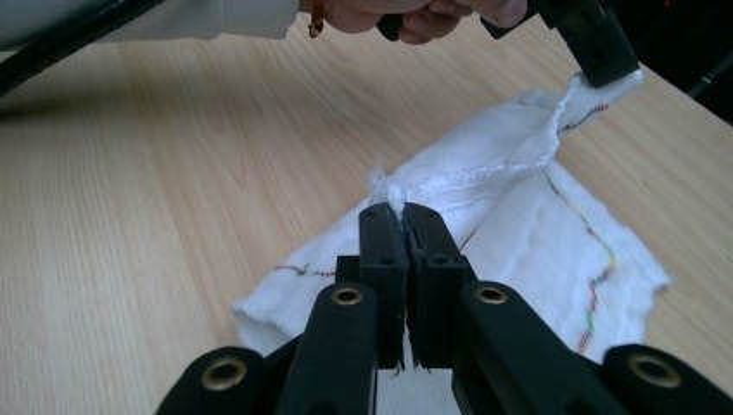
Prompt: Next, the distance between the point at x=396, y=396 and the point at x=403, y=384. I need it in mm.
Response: 6mm.

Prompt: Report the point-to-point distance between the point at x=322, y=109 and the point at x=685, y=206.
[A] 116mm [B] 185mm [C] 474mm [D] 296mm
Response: D

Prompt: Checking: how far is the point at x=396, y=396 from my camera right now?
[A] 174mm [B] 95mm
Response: A

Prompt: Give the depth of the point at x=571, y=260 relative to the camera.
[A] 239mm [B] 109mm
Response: A

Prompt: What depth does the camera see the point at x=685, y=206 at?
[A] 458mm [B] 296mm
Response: B

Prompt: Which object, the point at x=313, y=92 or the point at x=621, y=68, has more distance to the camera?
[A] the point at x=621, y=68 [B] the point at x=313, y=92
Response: B

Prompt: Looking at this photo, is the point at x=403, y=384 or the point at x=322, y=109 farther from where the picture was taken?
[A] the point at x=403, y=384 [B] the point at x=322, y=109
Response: B

